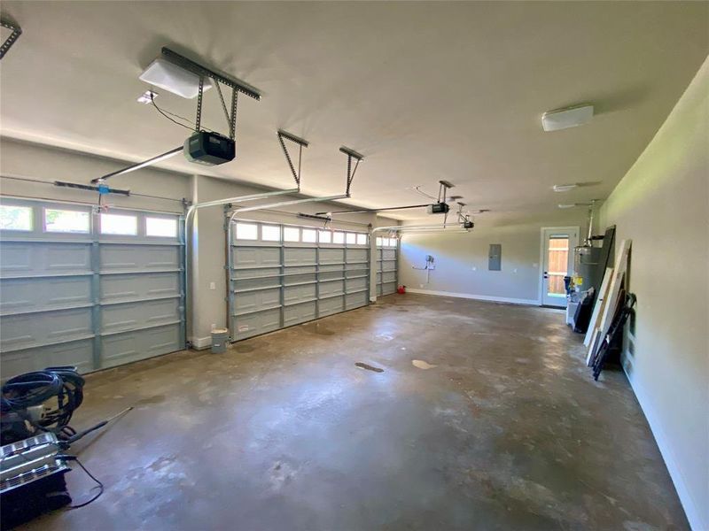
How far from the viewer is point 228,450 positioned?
2.34m

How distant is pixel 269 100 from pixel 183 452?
109 inches

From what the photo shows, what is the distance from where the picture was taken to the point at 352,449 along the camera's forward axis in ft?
7.81

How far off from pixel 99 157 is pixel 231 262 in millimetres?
2150

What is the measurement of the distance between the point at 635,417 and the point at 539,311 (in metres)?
5.68

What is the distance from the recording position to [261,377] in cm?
371

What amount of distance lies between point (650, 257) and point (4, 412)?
5.75 metres

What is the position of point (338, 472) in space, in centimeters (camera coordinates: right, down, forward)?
(-12, 150, 213)

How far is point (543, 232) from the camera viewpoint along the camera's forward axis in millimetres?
8820

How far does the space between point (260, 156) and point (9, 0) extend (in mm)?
2178

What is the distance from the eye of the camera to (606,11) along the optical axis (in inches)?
49.4

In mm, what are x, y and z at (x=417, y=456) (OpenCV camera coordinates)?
(498, 1501, 2301)

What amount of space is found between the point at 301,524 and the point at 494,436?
1743mm

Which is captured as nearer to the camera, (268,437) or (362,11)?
(362,11)

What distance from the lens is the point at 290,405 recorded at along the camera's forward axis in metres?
3.04

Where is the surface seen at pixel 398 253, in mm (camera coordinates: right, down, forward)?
(1679, -458, 11203)

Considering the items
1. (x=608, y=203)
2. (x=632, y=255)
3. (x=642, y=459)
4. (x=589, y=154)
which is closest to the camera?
(x=642, y=459)

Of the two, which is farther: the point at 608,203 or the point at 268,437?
the point at 608,203

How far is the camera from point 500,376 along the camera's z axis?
12.5ft

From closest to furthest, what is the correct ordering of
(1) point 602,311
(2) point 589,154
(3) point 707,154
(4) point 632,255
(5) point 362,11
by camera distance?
(5) point 362,11 < (3) point 707,154 < (2) point 589,154 < (4) point 632,255 < (1) point 602,311

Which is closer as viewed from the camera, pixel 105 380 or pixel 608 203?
pixel 105 380

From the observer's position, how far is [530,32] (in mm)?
1384

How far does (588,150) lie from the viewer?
9.89 ft
